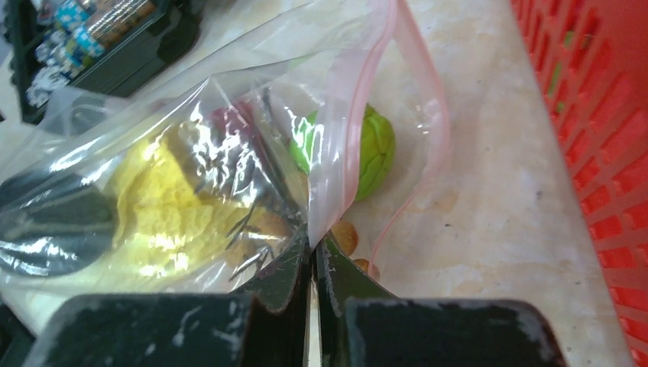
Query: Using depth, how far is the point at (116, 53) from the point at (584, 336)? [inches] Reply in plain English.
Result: The Euclidean distance from the point at (116, 53) to the point at (584, 336) measures 17.2in.
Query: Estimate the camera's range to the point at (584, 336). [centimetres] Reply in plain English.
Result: Seen from the camera, the point at (584, 336) lies at a depth of 18.3cm.
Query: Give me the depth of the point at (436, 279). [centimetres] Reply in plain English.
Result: The camera sees the point at (436, 279) at a depth of 21.7cm.
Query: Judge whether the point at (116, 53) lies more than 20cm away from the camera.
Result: Yep
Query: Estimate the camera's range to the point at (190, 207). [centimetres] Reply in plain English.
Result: The point at (190, 207) is at a depth of 25.5cm.
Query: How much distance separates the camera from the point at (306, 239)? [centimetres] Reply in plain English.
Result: Measured from the camera, the point at (306, 239) is 12.1cm away.
